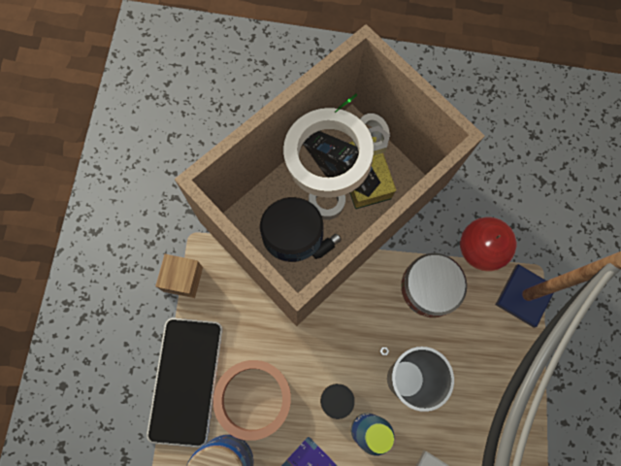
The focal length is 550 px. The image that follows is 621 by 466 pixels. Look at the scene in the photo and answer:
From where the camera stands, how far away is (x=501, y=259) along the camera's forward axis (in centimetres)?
71.9

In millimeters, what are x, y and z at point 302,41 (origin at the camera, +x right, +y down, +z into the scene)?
(-13, -298, 861)

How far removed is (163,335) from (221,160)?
25.4 centimetres

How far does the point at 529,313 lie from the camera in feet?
2.445

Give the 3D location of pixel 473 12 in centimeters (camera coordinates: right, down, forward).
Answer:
(55.5, -75.3, 186.7)

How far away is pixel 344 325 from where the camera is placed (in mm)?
749

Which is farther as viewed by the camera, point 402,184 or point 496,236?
point 402,184

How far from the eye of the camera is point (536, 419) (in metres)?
0.724

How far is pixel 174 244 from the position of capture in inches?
30.40

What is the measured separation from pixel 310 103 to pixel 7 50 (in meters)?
1.492

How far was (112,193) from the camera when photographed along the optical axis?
789 mm

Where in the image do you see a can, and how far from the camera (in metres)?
(292, 229), 0.730 metres

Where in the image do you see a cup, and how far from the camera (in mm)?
(421, 379), 729 mm

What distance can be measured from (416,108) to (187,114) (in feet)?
1.122

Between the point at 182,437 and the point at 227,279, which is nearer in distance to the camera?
the point at 182,437

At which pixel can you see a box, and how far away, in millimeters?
[338, 159], 698 millimeters

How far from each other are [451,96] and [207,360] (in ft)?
1.735

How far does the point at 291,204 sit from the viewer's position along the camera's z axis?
0.746m

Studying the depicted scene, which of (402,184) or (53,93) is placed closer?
(402,184)

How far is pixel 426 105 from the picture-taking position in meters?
0.670
